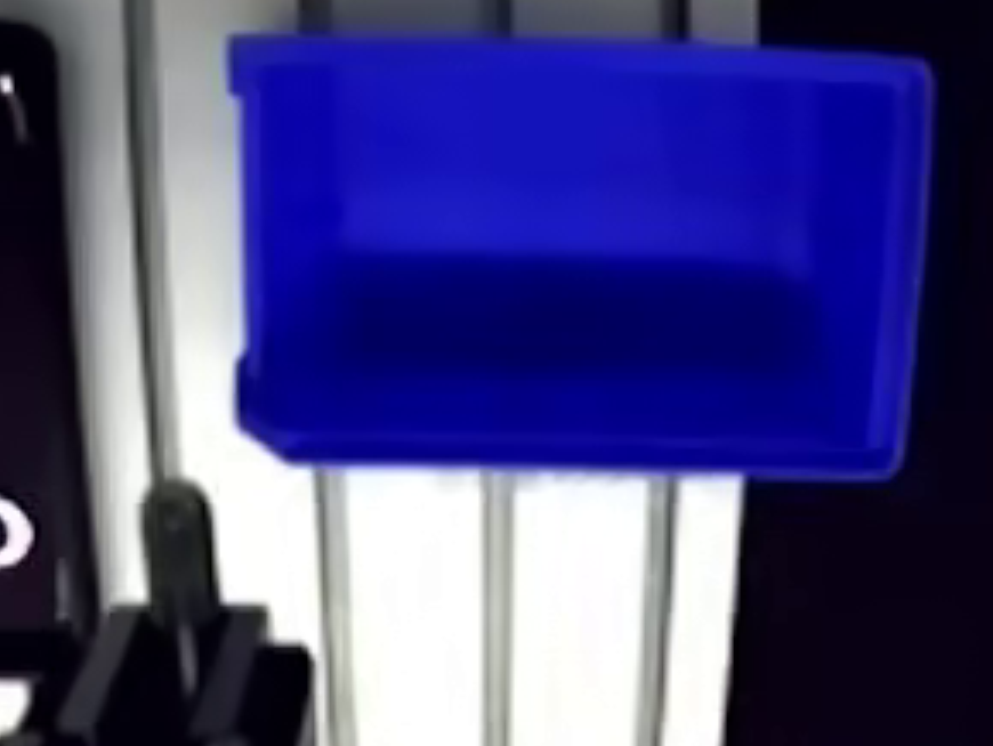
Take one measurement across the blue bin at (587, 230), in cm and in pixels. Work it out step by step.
Real span ≈ 17.0 cm
Edges: (249, 247), (920, 266)
Apparent span = √((920 - 249)² + (266 - 247)²) = 671 px
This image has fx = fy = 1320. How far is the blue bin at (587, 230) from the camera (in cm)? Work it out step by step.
Distance = focal length × real span / apparent span = 1320 × 17.0 / 671 = 33.4 cm
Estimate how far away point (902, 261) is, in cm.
29.7
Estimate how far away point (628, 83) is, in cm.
34.8
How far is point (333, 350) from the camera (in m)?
0.367
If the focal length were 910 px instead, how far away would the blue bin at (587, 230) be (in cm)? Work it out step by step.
Distance = focal length × real span / apparent span = 910 × 17.0 / 671 = 23.1 cm
